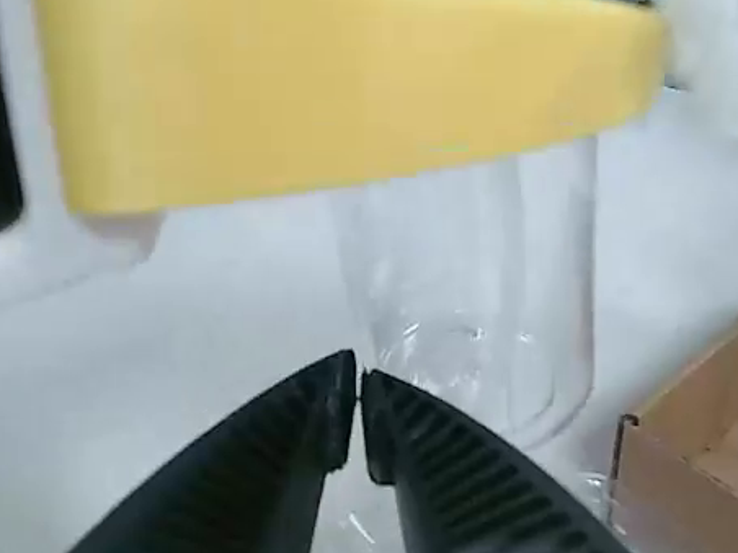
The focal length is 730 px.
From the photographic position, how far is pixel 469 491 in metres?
0.10

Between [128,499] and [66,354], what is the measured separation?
0.28 metres

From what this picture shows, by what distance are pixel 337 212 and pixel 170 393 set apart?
0.16 meters

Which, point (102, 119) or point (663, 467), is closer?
point (102, 119)

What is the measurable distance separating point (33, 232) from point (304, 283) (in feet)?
0.98

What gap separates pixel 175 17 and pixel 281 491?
61 mm

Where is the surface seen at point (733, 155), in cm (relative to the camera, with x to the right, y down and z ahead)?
(22.5, -7.5, 44.4)

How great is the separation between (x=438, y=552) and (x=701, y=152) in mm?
422

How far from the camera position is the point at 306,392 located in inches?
4.85

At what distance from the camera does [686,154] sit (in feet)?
1.47

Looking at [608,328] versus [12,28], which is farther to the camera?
[608,328]

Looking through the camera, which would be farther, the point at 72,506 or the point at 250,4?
the point at 72,506

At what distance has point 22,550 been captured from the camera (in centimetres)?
27.4

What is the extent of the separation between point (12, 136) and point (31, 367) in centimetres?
29.9

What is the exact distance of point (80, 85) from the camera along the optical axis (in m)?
0.07

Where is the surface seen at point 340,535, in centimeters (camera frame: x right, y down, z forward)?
(-1.0, 8.9, 25.8)

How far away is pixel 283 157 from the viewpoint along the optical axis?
8.2 centimetres

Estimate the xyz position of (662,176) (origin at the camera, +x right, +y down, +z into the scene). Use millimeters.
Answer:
(173, -59, 426)

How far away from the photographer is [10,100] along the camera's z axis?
7.7cm

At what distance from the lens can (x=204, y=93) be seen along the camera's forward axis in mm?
75

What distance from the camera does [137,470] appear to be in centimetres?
29.2

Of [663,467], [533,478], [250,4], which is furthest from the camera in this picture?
[663,467]

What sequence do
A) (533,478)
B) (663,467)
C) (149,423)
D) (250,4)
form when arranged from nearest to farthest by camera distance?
(250,4) → (533,478) → (663,467) → (149,423)
